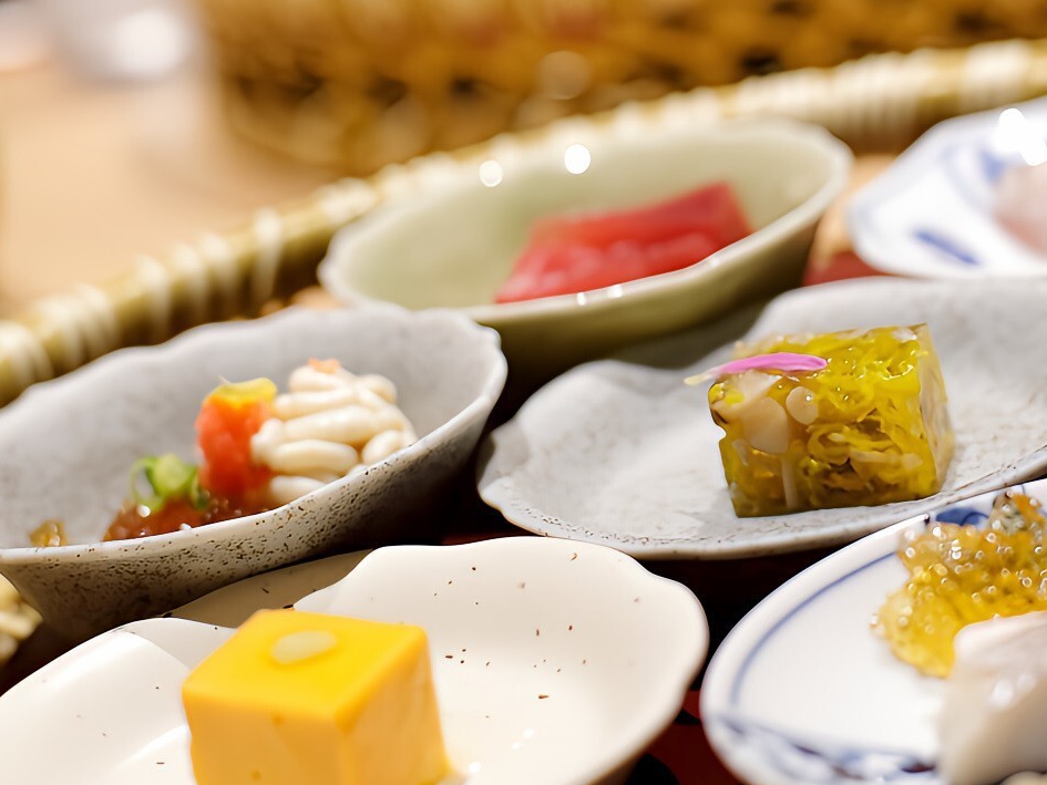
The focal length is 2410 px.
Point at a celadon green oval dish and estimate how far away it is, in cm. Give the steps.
Location: (592, 179)
Endpoints: (321, 281), (844, 184)
Size in pixels = √((844 - 321)² + (281 - 184)²) = 532 px
Actual size ≈ 9.9 cm
Depth = focal length × actual size / size in pixels = 2410 × 9.9 / 532 = 44.8 cm
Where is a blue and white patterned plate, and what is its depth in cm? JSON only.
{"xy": [886, 711], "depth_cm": 31.6}
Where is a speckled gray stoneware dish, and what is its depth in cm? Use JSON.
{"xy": [669, 458], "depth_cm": 39.2}
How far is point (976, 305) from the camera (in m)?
0.399
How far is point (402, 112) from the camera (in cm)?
60.0
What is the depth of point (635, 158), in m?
0.467
